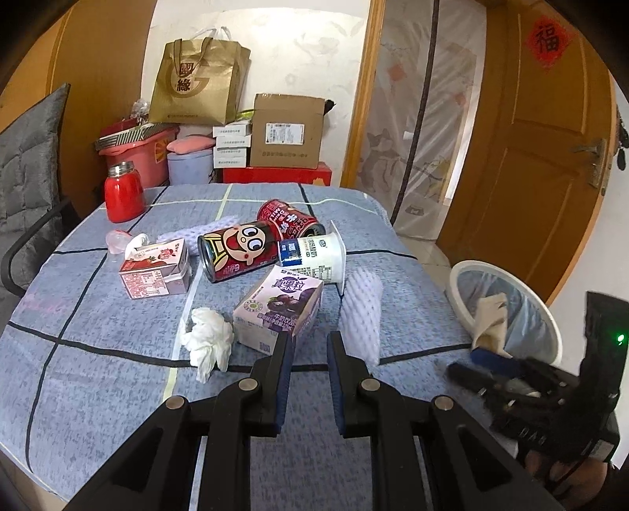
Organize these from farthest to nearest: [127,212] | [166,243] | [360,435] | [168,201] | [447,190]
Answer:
[447,190], [168,201], [127,212], [166,243], [360,435]

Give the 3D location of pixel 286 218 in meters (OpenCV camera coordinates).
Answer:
(-0.030, -0.069, 0.288)

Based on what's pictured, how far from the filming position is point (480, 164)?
1.035 metres

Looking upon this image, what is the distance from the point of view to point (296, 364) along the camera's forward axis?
0.598 ft

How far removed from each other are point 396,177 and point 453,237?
21.05 inches

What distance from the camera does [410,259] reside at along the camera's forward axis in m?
0.330

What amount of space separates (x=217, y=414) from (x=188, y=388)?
11.4cm

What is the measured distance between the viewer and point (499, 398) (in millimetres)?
108

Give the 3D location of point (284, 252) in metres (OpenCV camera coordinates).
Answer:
(-0.026, -0.022, 0.229)

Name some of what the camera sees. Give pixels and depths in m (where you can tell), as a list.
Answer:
- crumpled tissue (208, 337): 0.151 m
- yogurt cup (310, 256): 0.229 m
- white foam sleeve (361, 311): 0.194 m
- table (98, 353)
- purple carton (279, 306): 0.184 m
- pink carton (155, 269): 0.197 m

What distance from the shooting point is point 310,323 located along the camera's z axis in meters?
0.191

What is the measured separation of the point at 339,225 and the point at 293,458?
32.6cm

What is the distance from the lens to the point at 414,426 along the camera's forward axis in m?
0.063

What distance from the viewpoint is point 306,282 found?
0.209m

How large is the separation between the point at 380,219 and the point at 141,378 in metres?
0.444

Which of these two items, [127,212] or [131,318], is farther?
[127,212]

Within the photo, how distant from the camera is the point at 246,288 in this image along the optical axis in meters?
0.246

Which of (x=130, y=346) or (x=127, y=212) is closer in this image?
(x=130, y=346)
